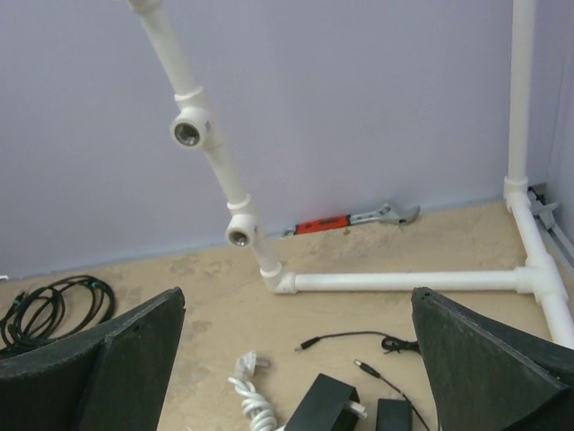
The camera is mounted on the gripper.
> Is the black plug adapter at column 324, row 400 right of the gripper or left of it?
Right.
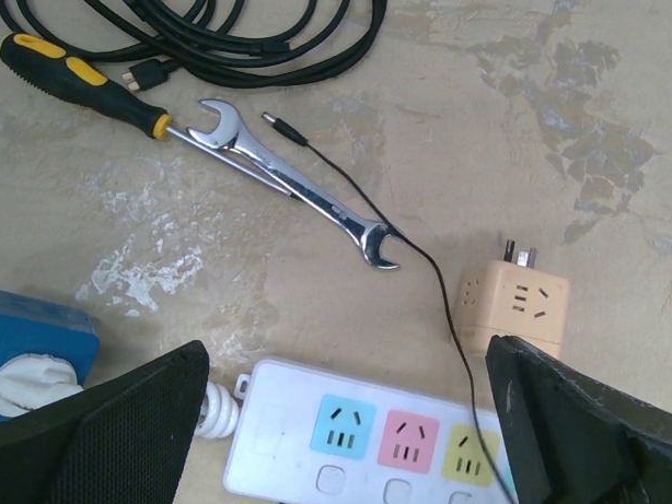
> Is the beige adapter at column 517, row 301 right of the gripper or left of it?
Right.
